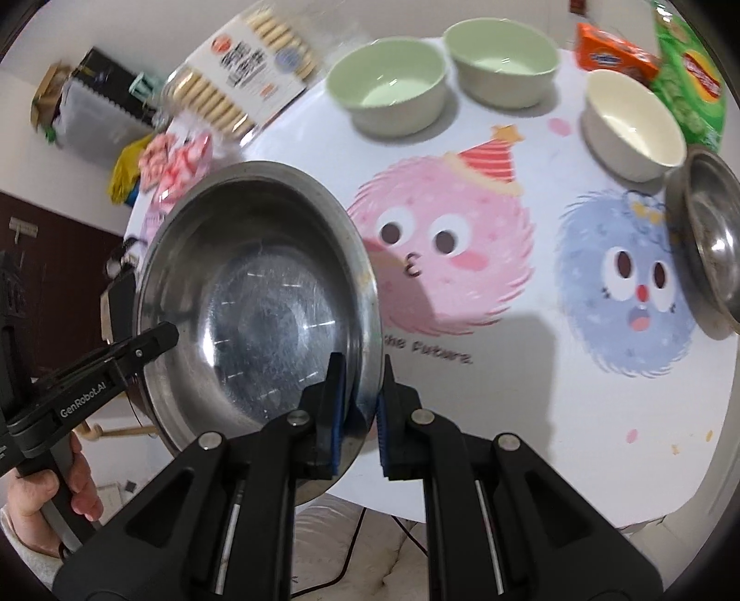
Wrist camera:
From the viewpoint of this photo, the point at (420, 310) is 21 cm away.
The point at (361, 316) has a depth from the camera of 11 cm.
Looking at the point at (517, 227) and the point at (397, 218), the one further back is the point at (397, 218).
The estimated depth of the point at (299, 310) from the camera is 16 cm.
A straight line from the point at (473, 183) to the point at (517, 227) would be 5 cm long.
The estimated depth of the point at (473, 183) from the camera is 21 cm.
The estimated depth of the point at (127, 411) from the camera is 71 cm.
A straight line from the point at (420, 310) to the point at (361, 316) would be 12 cm long.
